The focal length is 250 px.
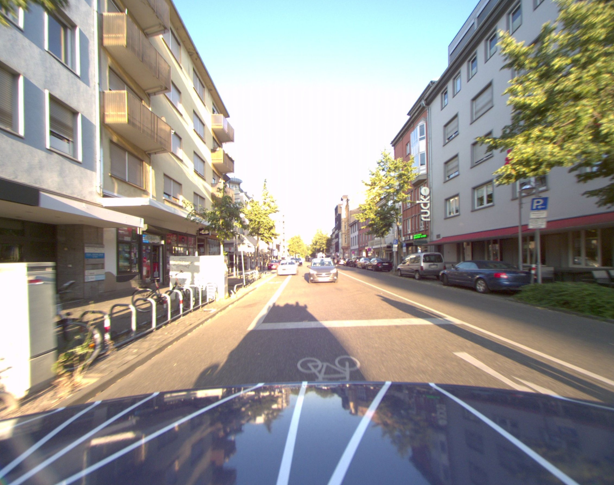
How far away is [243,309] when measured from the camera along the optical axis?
8094mm

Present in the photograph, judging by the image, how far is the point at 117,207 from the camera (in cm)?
973

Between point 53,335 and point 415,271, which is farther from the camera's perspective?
point 415,271

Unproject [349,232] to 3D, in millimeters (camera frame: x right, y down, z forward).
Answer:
(11098, -2540, 64899)

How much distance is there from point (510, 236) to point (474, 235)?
521 cm

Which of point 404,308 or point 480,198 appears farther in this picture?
point 480,198

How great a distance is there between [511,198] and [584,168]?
8.95m

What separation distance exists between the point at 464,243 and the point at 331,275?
341 inches

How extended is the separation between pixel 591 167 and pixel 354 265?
32.2 m

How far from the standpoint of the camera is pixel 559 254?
1148 cm

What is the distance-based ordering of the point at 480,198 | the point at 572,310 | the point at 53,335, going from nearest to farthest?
the point at 53,335
the point at 572,310
the point at 480,198

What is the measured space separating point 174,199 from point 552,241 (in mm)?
20671

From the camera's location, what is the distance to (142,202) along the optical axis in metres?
9.78

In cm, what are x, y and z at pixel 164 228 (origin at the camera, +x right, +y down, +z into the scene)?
(-818, -74, 1420)

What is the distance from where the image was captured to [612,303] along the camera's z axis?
5.86 meters

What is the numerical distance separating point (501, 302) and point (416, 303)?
3240 mm

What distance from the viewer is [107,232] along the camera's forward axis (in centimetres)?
1003

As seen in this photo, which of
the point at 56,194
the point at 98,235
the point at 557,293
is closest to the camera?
the point at 557,293

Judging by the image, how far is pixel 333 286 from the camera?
13.4m

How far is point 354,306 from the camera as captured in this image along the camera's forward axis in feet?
26.4

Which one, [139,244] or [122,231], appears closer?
[122,231]

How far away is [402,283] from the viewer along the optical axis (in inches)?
584

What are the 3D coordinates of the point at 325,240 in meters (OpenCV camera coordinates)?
(5.79, -0.29, 77.85)
